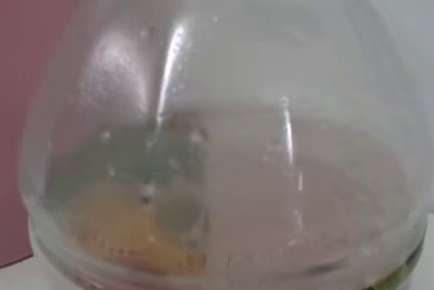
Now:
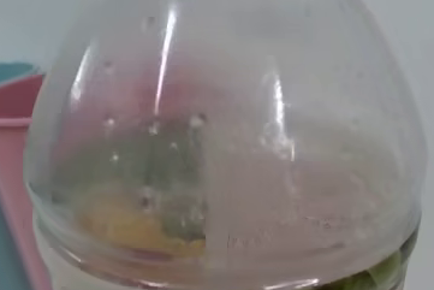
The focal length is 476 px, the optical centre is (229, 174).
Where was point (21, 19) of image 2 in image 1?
out of view
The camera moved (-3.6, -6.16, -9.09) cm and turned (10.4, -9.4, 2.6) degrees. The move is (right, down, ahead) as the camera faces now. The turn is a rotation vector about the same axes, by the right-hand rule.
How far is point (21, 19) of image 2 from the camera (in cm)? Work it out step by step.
Match in image 1: out of view, so can't triangulate
Estimated depth ~ 45.7 cm
